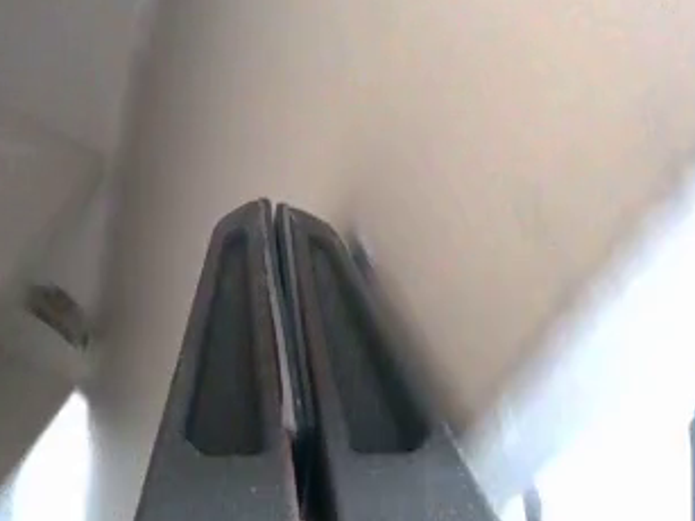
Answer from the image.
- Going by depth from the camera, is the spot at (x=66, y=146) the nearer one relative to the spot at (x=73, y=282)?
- yes
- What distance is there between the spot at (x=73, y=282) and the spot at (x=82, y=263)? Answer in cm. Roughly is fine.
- roughly 3 cm
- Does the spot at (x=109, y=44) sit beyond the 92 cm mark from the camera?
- no
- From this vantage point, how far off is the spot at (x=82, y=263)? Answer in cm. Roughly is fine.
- roughly 57 cm
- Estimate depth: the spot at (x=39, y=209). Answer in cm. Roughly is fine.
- roughly 44 cm
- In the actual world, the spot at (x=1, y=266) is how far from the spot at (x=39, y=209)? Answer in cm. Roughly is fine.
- roughly 6 cm
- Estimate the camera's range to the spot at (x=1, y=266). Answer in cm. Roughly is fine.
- roughly 40 cm
